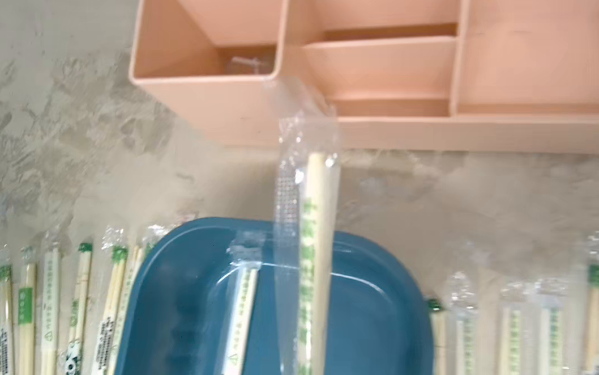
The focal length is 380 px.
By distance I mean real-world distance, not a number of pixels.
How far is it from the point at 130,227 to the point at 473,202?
0.251 meters

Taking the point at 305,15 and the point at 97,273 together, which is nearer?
the point at 305,15

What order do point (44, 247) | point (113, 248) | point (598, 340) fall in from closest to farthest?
point (598, 340) < point (113, 248) < point (44, 247)

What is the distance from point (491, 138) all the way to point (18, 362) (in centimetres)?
38.0

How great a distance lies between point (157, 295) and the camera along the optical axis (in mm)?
228

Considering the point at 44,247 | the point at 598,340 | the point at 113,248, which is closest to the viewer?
the point at 598,340

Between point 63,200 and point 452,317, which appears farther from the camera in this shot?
point 63,200

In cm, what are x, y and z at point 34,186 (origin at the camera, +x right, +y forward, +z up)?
(-23.3, 34.5, -0.1)

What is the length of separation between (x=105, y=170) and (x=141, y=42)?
0.144 meters

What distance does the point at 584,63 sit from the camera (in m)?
0.205

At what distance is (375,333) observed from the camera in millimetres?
229

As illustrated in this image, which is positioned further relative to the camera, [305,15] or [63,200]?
[63,200]

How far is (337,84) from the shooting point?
24.5 centimetres

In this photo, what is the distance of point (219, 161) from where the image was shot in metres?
0.295

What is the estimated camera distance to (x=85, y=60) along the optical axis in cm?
36.2

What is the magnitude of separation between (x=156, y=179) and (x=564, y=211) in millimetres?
281

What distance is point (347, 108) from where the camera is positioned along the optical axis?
0.253 m

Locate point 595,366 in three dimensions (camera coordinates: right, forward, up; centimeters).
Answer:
(15.9, 19.1, -8.9)

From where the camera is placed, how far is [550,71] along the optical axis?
8.21 inches

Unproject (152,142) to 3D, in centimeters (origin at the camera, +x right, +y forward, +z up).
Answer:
(-11.9, 31.8, 3.2)

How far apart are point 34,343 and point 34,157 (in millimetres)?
152

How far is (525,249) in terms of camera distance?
0.717ft

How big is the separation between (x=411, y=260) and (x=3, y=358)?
13.18 inches
